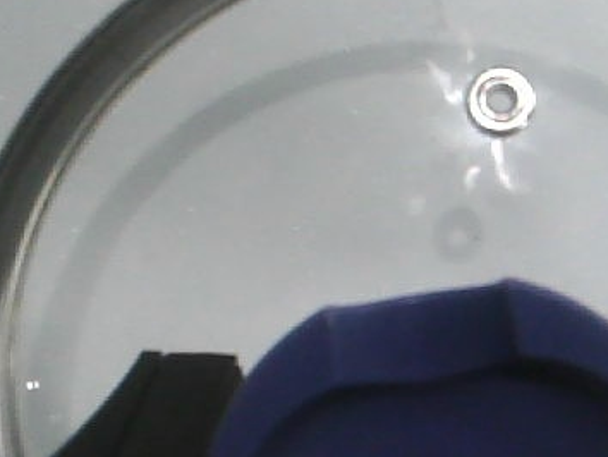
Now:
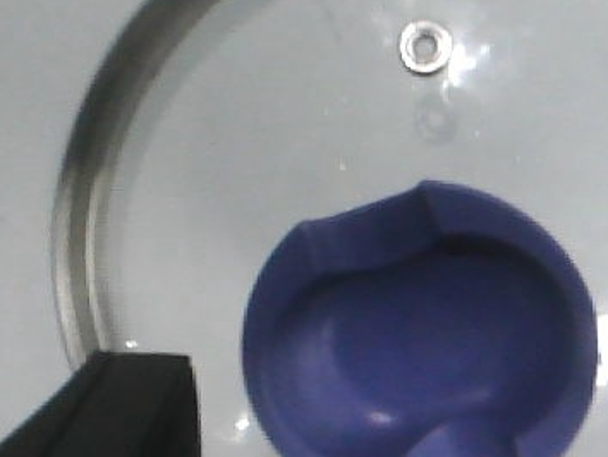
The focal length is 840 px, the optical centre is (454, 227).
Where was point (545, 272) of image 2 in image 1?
moved
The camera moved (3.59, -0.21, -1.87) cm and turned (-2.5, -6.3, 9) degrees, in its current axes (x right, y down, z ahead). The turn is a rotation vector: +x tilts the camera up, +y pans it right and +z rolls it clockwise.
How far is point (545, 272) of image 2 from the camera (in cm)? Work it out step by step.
In image 1: it moved, so can't triangulate
Estimated depth ≈ 14.2 cm
